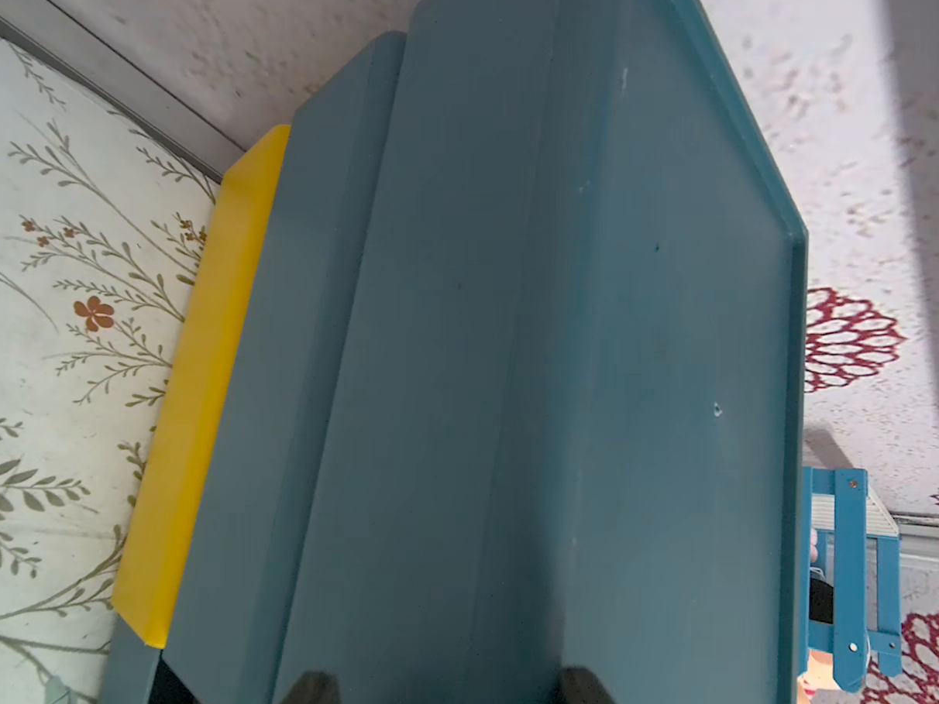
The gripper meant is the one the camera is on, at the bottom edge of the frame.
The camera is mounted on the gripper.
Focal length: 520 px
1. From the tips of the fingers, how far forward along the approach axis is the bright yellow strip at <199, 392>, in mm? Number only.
121
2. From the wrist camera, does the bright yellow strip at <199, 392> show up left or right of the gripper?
left
